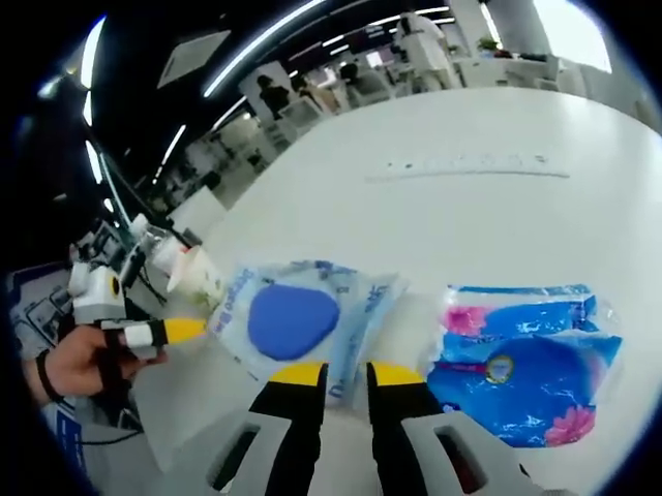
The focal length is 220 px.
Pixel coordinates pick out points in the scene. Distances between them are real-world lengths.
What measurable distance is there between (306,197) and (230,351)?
268 mm

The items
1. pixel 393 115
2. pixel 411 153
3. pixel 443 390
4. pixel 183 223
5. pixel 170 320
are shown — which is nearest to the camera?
pixel 443 390

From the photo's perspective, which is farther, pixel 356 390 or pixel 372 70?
pixel 372 70

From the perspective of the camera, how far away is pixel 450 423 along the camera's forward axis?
0.047 metres

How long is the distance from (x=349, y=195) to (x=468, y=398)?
0.909ft

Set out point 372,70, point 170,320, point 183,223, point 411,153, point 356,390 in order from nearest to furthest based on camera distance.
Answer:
point 356,390 → point 170,320 → point 411,153 → point 183,223 → point 372,70

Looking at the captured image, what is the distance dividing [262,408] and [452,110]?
0.590 meters

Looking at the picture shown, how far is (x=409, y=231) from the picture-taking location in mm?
207

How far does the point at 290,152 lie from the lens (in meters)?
0.682

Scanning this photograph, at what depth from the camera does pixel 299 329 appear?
0.176m

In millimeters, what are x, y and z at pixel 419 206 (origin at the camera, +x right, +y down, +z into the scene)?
(85, -56, 223)

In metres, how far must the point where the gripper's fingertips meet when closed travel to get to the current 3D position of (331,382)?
0.036

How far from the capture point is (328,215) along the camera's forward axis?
29.0 centimetres

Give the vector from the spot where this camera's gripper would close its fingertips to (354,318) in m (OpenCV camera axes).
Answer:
(-0.001, -0.009, 0.034)

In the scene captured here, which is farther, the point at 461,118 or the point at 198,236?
the point at 198,236

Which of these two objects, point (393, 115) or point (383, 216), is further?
point (393, 115)

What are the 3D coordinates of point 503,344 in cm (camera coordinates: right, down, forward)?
(8.7, 4.7, 8.7)

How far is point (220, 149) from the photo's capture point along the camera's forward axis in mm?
3463

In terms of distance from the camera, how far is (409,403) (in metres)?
0.062

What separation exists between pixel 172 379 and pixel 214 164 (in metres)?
4.575

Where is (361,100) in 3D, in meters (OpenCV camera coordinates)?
(0.229, -1.777, 2.010)

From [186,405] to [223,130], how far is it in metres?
4.511

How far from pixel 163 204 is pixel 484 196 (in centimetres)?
508.1

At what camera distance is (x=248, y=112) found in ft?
10.660

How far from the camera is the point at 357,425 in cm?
11.5

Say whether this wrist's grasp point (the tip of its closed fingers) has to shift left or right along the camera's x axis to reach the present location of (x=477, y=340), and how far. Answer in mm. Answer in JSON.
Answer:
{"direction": "right", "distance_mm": 60}

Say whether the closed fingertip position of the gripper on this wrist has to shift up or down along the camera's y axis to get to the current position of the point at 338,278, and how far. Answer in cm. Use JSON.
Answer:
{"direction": "up", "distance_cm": 3.6}
